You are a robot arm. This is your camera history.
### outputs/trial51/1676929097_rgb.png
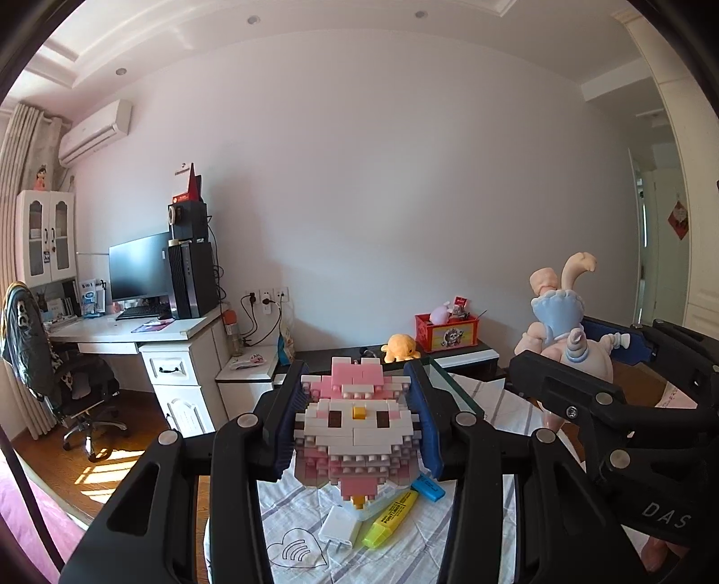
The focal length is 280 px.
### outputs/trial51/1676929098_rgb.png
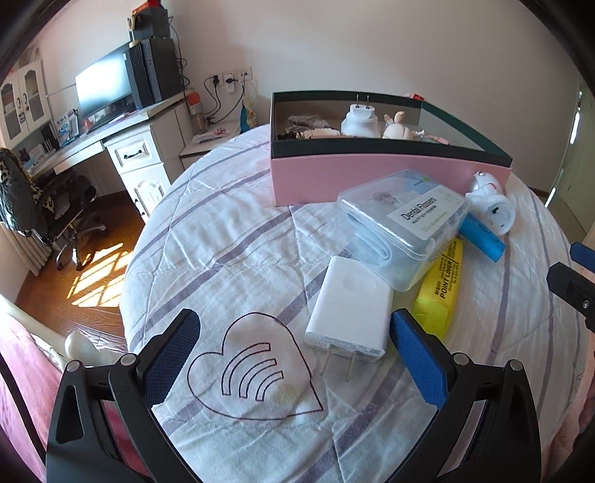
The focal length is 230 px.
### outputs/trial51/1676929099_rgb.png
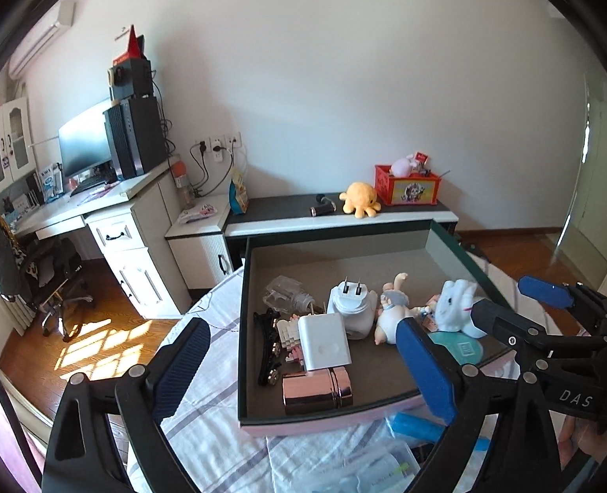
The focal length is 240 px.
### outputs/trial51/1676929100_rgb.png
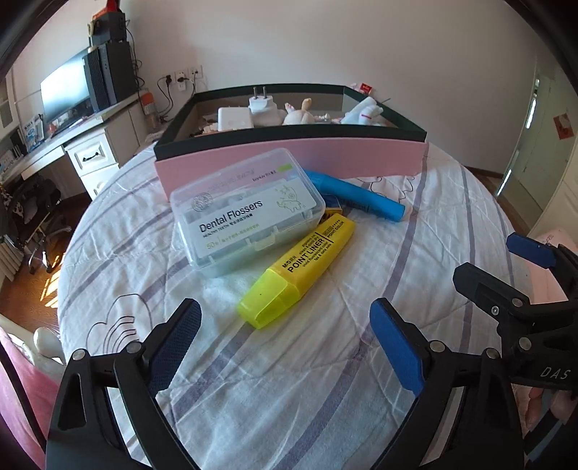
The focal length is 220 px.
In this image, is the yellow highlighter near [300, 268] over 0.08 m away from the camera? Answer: yes
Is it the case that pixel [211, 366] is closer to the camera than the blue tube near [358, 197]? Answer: yes
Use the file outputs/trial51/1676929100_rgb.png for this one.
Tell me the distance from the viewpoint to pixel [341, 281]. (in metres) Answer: roughly 0.14 m
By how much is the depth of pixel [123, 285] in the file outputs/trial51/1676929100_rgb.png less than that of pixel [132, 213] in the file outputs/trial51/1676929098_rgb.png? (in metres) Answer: 1.28 m
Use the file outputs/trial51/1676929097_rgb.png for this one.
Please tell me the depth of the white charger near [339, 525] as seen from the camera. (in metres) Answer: roughly 0.23 m
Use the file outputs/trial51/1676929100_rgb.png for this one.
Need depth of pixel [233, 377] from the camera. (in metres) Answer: roughly 0.10 m
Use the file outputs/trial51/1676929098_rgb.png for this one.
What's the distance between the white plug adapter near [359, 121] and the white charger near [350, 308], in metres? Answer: roughly 0.22 m
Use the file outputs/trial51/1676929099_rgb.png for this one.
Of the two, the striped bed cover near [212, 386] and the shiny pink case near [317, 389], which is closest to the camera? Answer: the shiny pink case
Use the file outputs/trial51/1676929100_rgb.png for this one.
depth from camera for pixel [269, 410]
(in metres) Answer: roughly 0.08 m
